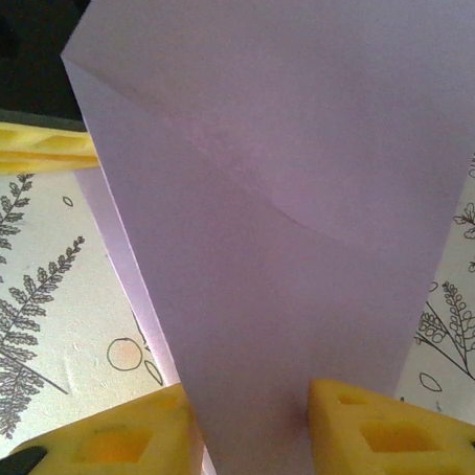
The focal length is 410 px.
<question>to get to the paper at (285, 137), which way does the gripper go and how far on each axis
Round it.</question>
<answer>Right by 1cm, up by 5cm, forward by 3cm</answer>
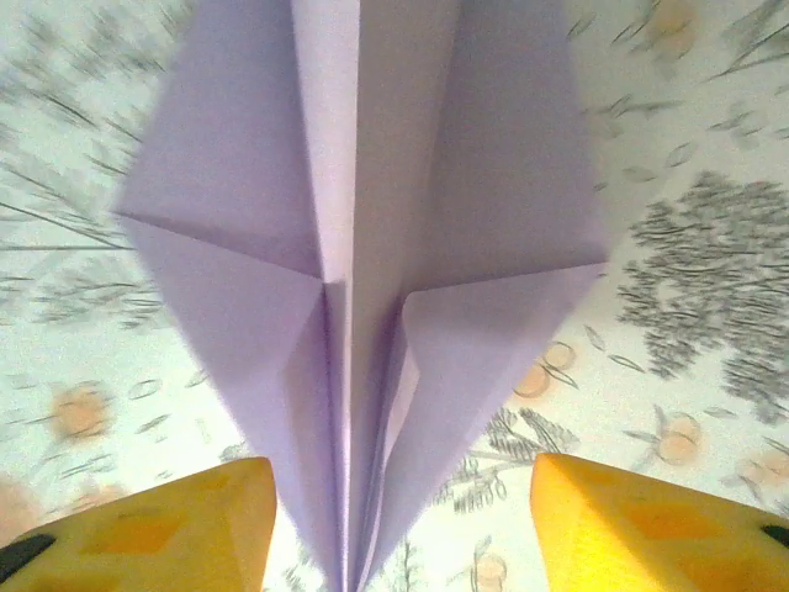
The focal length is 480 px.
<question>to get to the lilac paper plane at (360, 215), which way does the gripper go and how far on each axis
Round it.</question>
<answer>Left by 1cm, up by 4cm, forward by 4cm</answer>
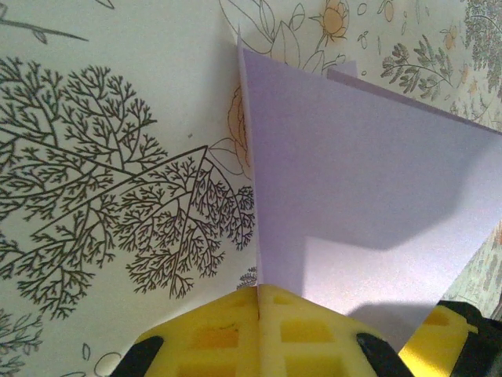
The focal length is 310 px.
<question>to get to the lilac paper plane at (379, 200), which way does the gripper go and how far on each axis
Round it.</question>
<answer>Right by 5cm, up by 2cm, forward by 4cm</answer>
